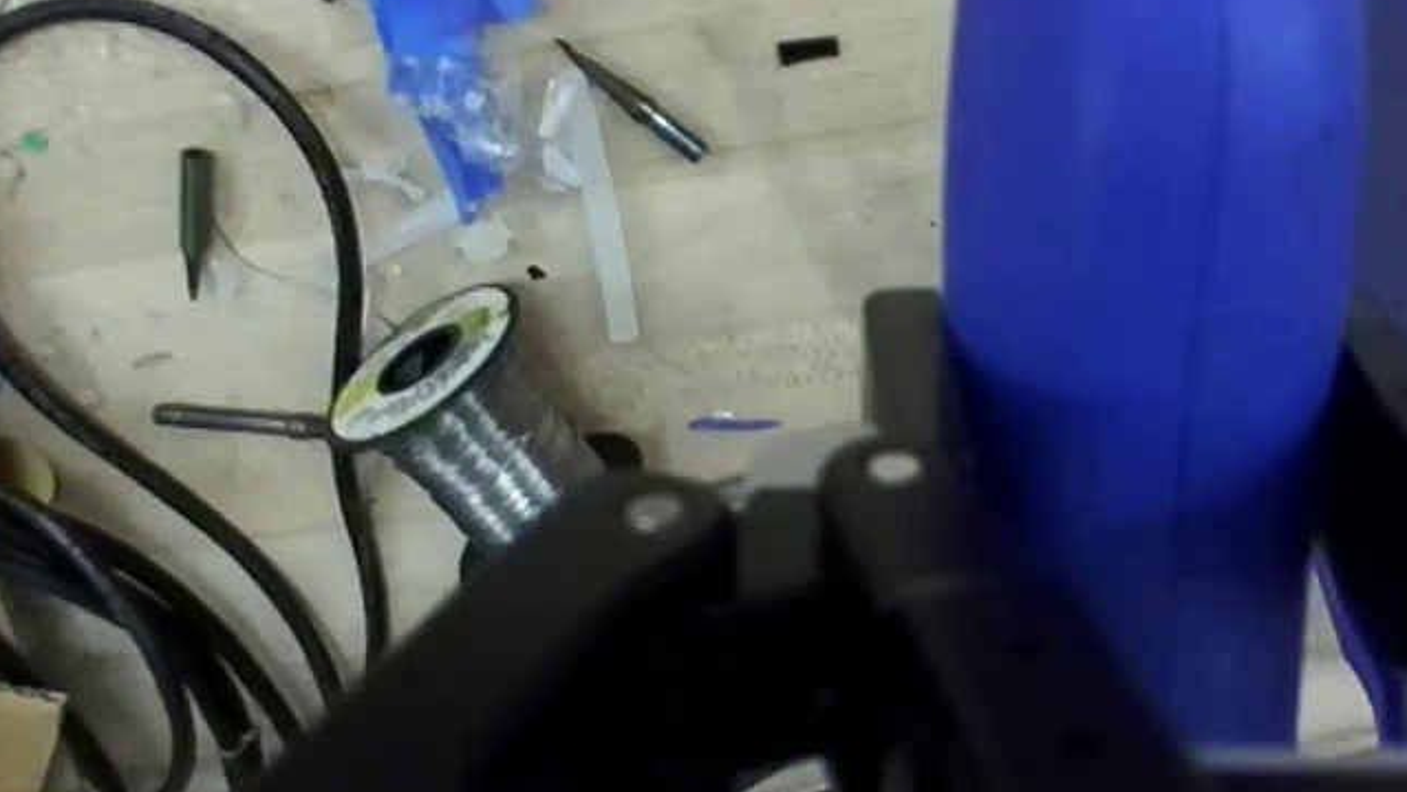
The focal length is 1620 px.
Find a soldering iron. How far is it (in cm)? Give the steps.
Pixel: (1156, 78)
Edges: (951, 73), (1361, 100)
Size in pixels = √((1361 - 951)² + (100 - 73)²) = 411 px
Physical size ≈ 3.6 cm
Distance from the camera = focal length × physical size / size in pixels = 1620 × 3.6 / 411 = 14.2 cm
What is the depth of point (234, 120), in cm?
37.7
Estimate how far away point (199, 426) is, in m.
0.423
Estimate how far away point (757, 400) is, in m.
0.417
